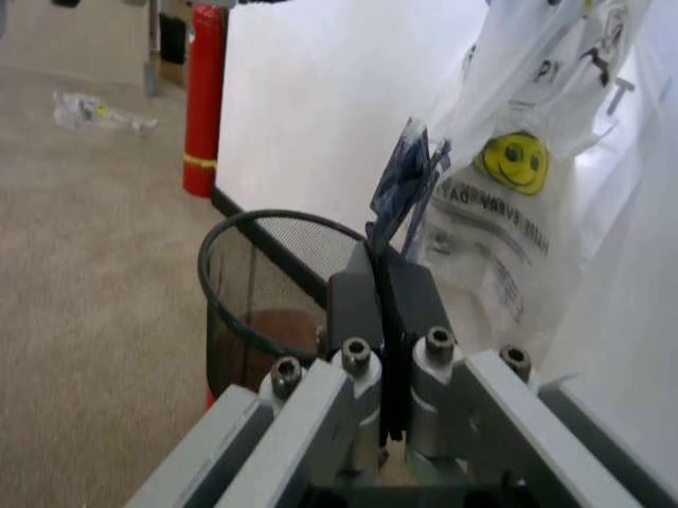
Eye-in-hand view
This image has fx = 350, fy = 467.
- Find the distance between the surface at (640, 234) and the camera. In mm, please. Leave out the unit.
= 441
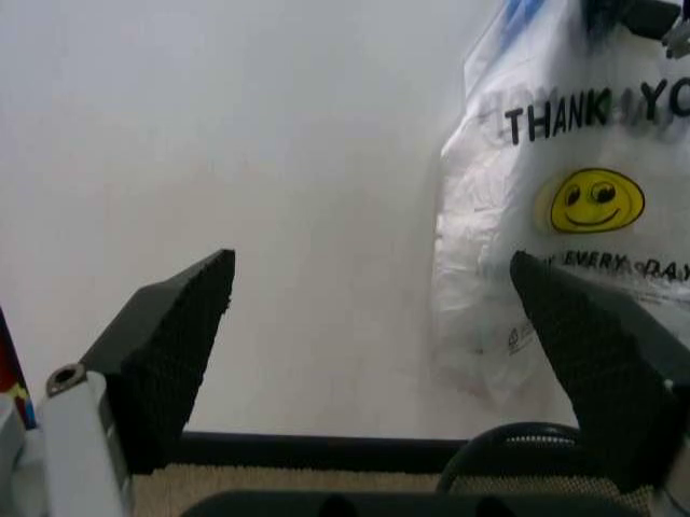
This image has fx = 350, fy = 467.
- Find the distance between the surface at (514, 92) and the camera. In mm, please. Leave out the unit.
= 378
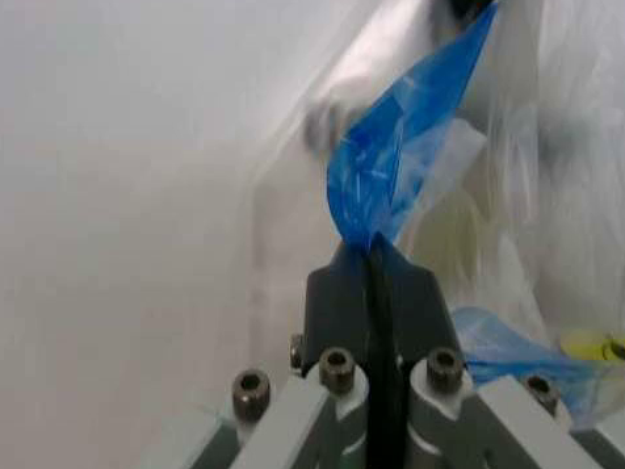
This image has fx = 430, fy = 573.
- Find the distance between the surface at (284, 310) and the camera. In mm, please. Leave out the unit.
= 346
